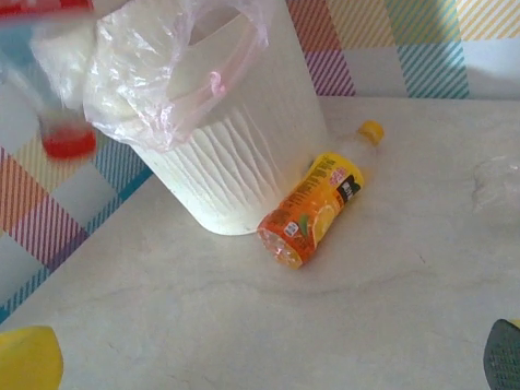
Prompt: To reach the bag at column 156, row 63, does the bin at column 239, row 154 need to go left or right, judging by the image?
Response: left

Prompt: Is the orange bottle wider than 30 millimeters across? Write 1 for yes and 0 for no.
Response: 1

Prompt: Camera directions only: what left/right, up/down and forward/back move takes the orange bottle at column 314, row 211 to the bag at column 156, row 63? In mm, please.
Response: left 142 millimeters; up 130 millimeters; back 89 millimeters

